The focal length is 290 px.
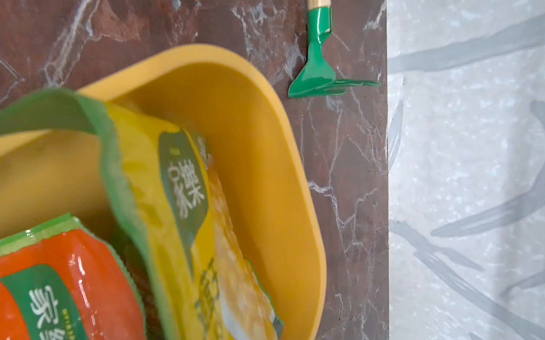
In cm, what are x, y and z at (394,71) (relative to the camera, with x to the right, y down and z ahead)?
(14.9, -11.5, 41.6)

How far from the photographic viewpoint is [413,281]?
46.0cm

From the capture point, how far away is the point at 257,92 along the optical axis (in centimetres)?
12.6

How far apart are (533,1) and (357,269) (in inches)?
11.57

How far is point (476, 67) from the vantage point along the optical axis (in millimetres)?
370

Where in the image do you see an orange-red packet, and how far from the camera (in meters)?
[2,338], 0.074 meters

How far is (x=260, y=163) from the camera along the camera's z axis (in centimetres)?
15.3

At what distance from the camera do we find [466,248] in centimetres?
41.3

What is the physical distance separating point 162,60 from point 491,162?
400mm

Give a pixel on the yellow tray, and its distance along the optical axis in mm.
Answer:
[262, 113], 134 mm

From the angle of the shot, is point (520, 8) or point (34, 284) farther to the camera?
point (520, 8)

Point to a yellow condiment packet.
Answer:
[199, 248]

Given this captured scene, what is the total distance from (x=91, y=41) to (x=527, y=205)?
440 millimetres

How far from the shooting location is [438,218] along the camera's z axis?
1.390 ft

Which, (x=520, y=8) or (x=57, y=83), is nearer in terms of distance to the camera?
(x=57, y=83)

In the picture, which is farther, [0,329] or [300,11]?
[300,11]

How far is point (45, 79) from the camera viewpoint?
0.381ft

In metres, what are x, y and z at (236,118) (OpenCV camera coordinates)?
(-0.018, -0.022, 0.140)

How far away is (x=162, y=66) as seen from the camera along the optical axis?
9.2 cm

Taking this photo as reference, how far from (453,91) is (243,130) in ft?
1.085
